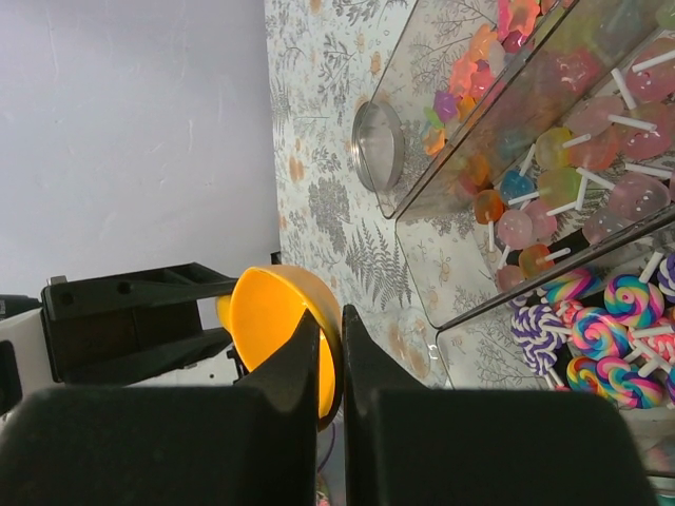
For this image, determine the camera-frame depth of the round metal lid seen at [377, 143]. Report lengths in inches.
16.0

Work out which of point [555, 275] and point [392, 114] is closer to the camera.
point [555, 275]

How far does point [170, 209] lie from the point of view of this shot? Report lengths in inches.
31.4

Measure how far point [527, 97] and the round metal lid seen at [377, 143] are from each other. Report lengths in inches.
9.0

